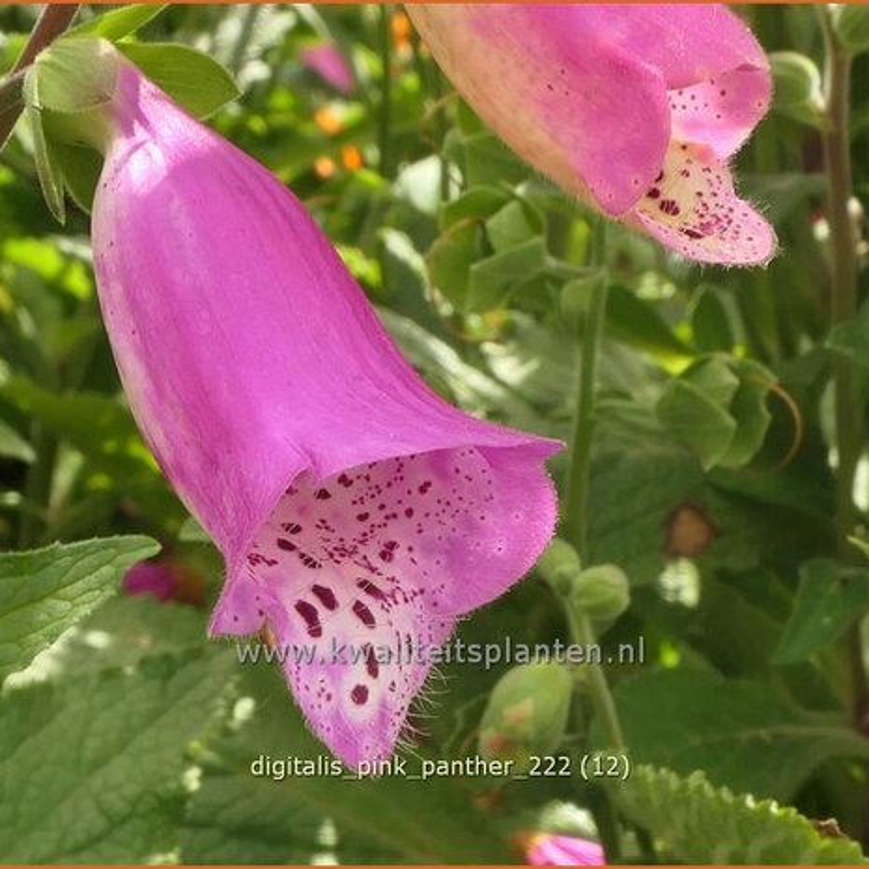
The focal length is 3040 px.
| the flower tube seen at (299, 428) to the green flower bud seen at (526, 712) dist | 50 millimeters |
